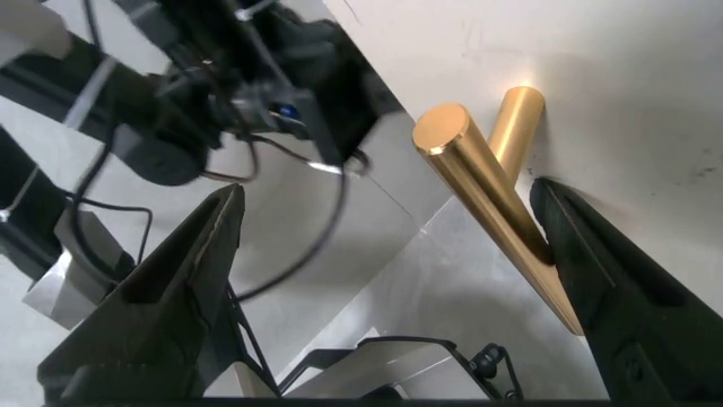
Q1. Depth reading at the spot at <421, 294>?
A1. 0.856 m

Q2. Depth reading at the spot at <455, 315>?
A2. 0.779 m

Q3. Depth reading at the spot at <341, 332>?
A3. 0.966 m

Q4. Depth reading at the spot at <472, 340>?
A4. 0.733 m

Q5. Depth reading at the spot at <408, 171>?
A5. 0.767 m

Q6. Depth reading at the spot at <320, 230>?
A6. 0.773 m

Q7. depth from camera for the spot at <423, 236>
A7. 0.914 m

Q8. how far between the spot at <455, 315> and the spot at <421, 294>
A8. 0.100 m

